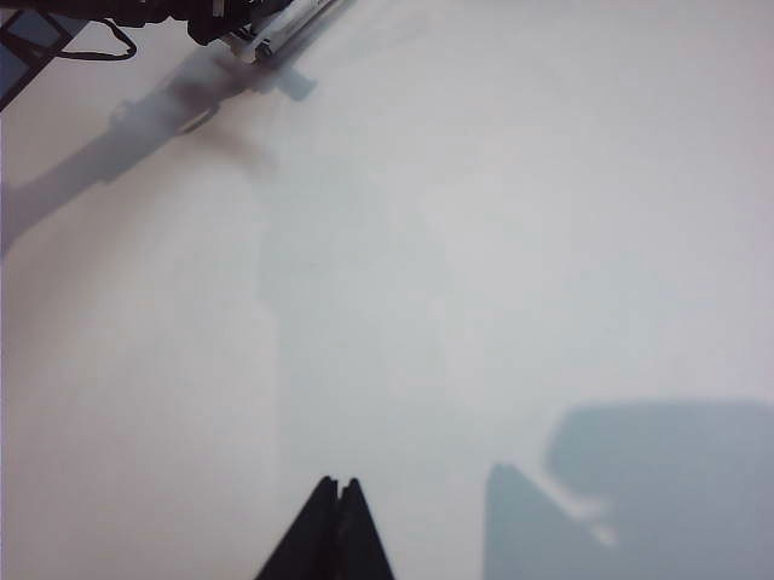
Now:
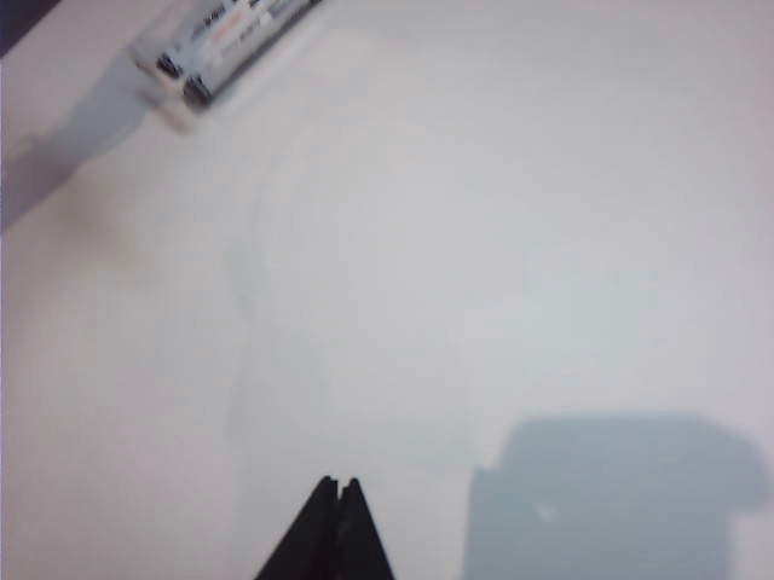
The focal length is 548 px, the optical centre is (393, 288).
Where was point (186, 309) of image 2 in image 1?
[249, 273]
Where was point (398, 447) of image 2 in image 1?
[464, 426]
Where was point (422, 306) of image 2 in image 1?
[494, 277]
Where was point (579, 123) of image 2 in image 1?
[682, 77]
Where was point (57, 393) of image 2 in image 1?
[124, 350]
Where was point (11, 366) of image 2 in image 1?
[82, 323]
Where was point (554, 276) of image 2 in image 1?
[647, 248]
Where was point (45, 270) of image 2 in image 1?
[115, 229]
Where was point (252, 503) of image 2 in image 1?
[310, 472]
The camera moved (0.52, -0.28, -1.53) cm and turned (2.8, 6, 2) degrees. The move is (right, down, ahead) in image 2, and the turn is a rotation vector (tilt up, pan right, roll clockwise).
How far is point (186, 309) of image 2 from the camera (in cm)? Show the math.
In image 1: (249, 273)
Lens distortion: small
With the camera's turn undone = (249, 273) rotated by (-2.8, -6, -2) degrees = (186, 306)
Parallax in y = 306 − 309 = -3 px, too small to triangulate
Depth ≈ 31.6 cm
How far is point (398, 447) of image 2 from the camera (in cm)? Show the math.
In image 1: (464, 426)
Lens distortion: small
With the camera's turn undone = (464, 426) rotated by (-2.8, -6, -2) degrees = (412, 452)
Parallax in x = 412 − 398 = 14 px
Pixels from centre = 412 − 393 = 19 px
Depth = (focal length × move right − pixels from centre × move ahead) / parallax = (548 × 0.52 − 19 × (-1.53)) / 14 = (284.96 − (-29.07)) / 14 = 314.03 / 14 = 22.4 cm
